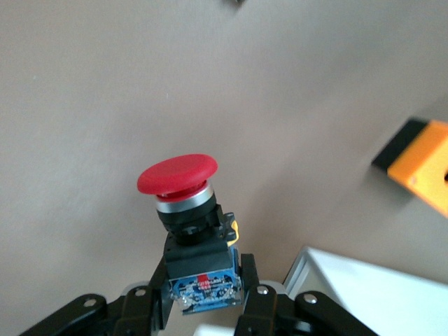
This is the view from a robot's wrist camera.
1. What depth would a depth sensor at the camera report for the red button at 183,193?
around 128 millimetres
2. Is the gap between the camera and the surface at 319,90 smaller than 400 millimetres?
yes
3. What distance separates the surface at 240,15 from the camera?
around 263 millimetres
4. What depth would a depth sensor at the camera report for the surface at 68,290?
around 358 millimetres
5. I'd like the distance from the camera to the surface at 107,296.
around 368 millimetres
6. How much farther from the viewer is the surface at 121,200 than the surface at 84,21?
around 69 millimetres
